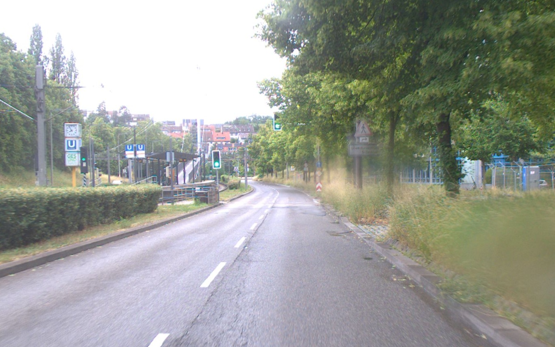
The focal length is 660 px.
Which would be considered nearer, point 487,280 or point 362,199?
point 487,280

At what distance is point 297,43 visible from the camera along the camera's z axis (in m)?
14.7

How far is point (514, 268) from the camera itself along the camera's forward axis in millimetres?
7370

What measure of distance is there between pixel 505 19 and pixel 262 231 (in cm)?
1084

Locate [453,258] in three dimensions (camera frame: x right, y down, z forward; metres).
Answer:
(2.67, 1.23, 9.88)

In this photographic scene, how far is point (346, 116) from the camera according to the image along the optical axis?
24817 millimetres

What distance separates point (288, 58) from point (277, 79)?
894 inches

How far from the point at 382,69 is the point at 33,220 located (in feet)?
29.1

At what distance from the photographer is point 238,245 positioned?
1604cm

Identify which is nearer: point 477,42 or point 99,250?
point 477,42

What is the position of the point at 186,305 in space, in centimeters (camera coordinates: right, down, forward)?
(-113, 158, 826)

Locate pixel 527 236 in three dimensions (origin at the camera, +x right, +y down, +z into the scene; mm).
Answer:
(2394, 574, 6196)

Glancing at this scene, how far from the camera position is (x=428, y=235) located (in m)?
11.8

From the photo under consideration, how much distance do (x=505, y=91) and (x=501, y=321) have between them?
881 cm

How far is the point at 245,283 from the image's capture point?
1018 cm

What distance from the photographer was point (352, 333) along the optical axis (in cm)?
680

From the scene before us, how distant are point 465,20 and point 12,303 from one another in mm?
9154

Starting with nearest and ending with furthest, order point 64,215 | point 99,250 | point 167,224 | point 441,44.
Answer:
point 441,44
point 99,250
point 64,215
point 167,224

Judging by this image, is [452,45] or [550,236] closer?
[550,236]

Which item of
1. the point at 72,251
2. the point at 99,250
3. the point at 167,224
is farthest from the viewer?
the point at 167,224

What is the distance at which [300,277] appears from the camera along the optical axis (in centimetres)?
1077

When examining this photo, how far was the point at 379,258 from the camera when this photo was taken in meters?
13.4

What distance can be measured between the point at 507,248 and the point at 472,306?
2.67 feet
